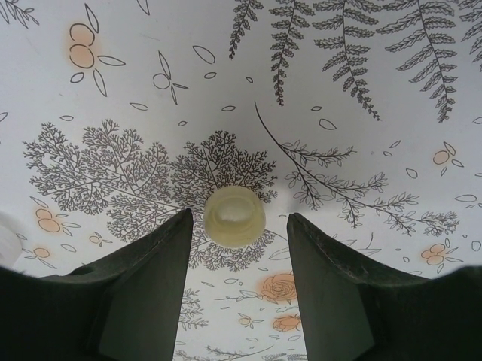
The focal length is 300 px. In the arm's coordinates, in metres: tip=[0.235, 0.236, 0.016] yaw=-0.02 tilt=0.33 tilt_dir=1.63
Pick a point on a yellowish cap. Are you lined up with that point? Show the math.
Yellowish cap: pixel (235, 218)
Where the gripper would land: (239, 217)
Gap right in the image ≈ -0.001 m
Gap up in the image ≈ 0.007 m
Image right, in the arm's axes = (cos(yaw), sin(yaw)) = (cos(-0.02), sin(-0.02)) = (1.000, -0.020)
Image up, in the arm's axes = (-sin(yaw), cos(yaw)) = (0.020, 1.000)
Move = gap right × image right + gap up × image up = -0.001 × (1.000, -0.020) + 0.007 × (0.020, 1.000) = (-0.001, 0.007) m
Goal = tip + move = (0.235, 0.236) + (-0.001, 0.007) = (0.234, 0.243) m
Length of the move = √((-0.001)² + 0.007²) = 0.007 m
Lined up (within 0.02 m)? 0.007 < 0.02, so yes
